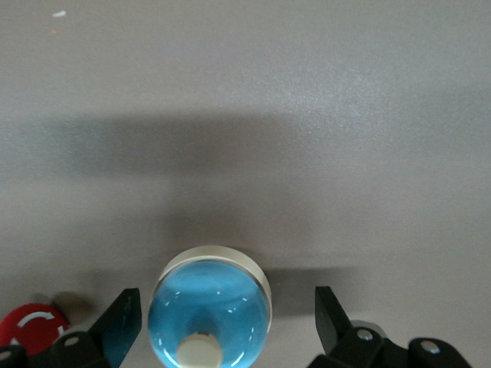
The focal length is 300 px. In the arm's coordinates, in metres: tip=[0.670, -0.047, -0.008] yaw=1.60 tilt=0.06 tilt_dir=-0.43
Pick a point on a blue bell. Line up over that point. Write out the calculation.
Blue bell: at (209, 311)
Going straight down, the gripper lands at: (227, 293)
Error right in the image ~ -0.005 m
Error up in the image ~ 0.011 m (measured in the arm's xy plane; from this camera angle, the point appears below the landing spot)
Image right, in the arm's axes = (cos(yaw), sin(yaw)) = (cos(1.60), sin(1.60)) = (-0.029, 1.000)
Image up, in the arm's axes = (-sin(yaw), cos(yaw)) = (-1.000, -0.029)
Move = error right * image right + error up * image up = -0.005 * (-0.029, 1.000) + 0.011 * (-1.000, -0.029) = (-0.011, -0.005) m
New position = tip + move = (0.670, -0.047) + (-0.011, -0.005) = (0.659, -0.052) m
Distance to move = sqrt((-0.011)**2 + (-0.005)**2) = 0.012 m
Lined up to begin with (within 0.02 m)? 0.012 < 0.02, so yes
